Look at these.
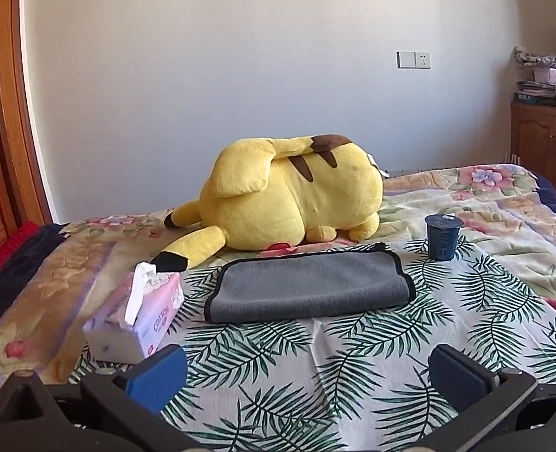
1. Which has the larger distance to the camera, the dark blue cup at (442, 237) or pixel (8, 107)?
Pixel (8, 107).
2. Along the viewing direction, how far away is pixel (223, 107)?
67.0 inches.
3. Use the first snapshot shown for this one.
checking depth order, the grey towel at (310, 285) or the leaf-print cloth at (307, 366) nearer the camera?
The leaf-print cloth.
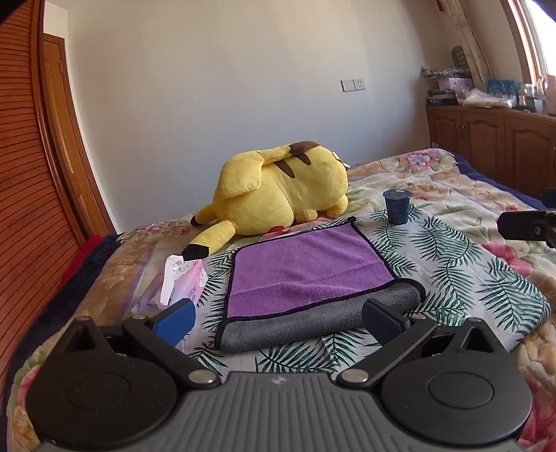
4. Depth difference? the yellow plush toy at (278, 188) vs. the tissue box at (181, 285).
10.7 inches.
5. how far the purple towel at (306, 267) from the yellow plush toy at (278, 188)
11.5 inches.
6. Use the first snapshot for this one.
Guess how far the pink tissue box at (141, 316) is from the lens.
17.7 inches.
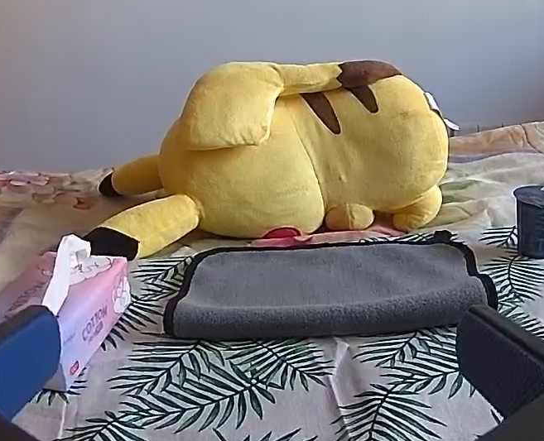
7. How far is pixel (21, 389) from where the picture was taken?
4.7 inches.
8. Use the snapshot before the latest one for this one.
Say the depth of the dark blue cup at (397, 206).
21.0 inches.
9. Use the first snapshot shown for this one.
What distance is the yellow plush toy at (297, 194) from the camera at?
30.4 inches.
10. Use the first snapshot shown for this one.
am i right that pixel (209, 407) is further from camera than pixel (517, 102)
No.
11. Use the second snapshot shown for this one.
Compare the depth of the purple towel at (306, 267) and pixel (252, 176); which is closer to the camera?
The purple towel at (306, 267).
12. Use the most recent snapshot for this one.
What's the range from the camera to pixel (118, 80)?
70.4 inches.
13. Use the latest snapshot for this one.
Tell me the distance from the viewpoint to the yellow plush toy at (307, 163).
31.3 inches.
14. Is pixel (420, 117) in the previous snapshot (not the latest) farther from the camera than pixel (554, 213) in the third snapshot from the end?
Yes.
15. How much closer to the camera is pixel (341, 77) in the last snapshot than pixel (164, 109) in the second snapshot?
24.5 inches.
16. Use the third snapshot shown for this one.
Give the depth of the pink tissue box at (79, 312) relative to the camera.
19.4 inches.
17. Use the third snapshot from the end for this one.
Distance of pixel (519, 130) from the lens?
66.3 inches.
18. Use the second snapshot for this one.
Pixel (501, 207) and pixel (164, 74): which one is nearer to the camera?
Pixel (501, 207).
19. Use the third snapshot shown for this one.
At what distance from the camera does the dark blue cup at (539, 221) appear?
24.8 inches.
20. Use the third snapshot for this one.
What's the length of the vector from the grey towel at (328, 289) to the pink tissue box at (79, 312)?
9.5 inches.
